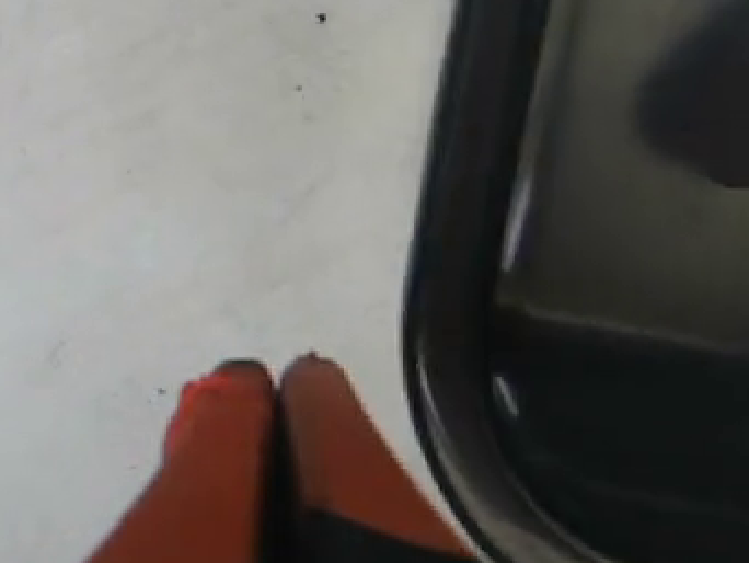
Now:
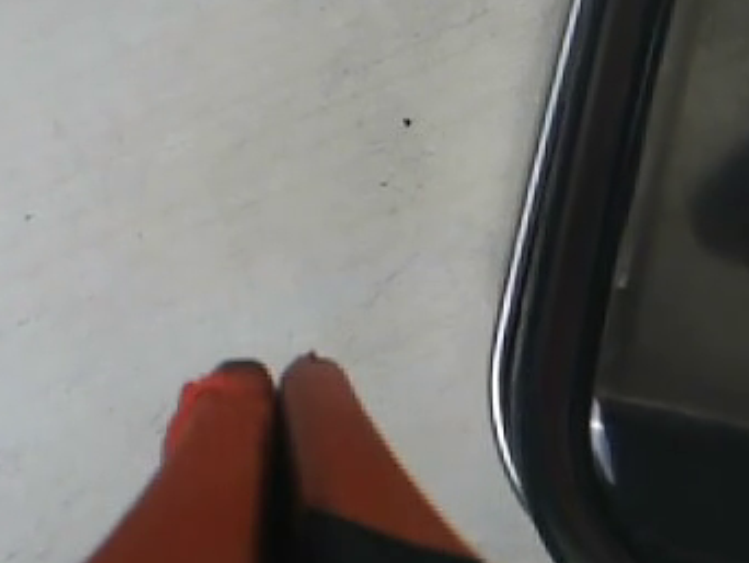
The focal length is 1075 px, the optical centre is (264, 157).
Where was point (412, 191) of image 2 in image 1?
[328, 96]
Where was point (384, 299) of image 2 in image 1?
[299, 215]
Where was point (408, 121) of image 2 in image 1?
[322, 17]
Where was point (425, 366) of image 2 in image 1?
[346, 287]
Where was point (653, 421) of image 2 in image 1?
[585, 339]
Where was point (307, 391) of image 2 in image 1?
on the gripper
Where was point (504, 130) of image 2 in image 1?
[428, 25]
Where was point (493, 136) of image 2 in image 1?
[416, 33]
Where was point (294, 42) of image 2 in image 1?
out of view
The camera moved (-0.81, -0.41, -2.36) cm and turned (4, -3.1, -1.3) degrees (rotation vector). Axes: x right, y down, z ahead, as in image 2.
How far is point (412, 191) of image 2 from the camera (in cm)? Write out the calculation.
Same point in image 1: (328, 96)
Lens distortion: small
With the camera's turn undone = (328, 96) rotated by (-4, 3.1, 1.3) degrees = (387, 173)
Shift in x = 387 - 412 = -25 px
Pixels from centre = 387 - 264 = 123 px
Depth = (focal length · move right - pixels from centre · move ahead) / shift = (1075 · (-0.81) - 123 · (-2.36)) / (-25) = (-870.75 - (-290.28)) / (-25) = -580.47 / (-25) = 23.2 cm
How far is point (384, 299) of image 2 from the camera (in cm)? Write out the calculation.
Same point in image 1: (299, 215)
Lens distortion: small
With the camera's turn undone = (299, 215) rotated by (-4, 3.1, 1.3) degrees = (356, 292)
Shift in x = 356 - 384 = -28 px
Pixels from centre = 356 - 264 = 92 px
Depth = (focal length · move right - pixels from centre · move ahead) / shift = (1075 · (-0.81) - 92 · (-2.36)) / (-28) = (-870.75 - (-217.12)) / (-28) = -653.63 / (-28) = 23.3 cm
